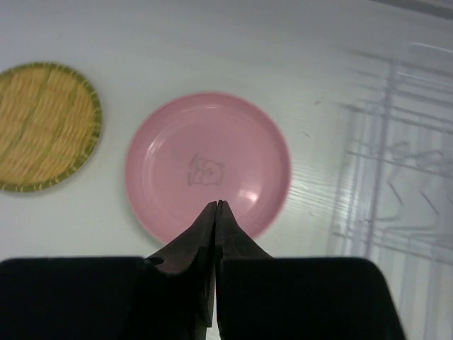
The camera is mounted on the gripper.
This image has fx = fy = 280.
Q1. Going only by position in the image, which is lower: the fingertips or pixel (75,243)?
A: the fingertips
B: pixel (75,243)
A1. B

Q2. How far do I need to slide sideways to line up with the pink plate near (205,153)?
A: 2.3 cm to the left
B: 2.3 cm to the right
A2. A

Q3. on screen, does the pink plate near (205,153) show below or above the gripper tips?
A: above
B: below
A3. A

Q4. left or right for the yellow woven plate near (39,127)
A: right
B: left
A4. B

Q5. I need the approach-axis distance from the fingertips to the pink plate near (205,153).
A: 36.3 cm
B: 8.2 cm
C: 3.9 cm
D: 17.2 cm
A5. D

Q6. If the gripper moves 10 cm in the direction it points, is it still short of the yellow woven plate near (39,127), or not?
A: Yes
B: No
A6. A

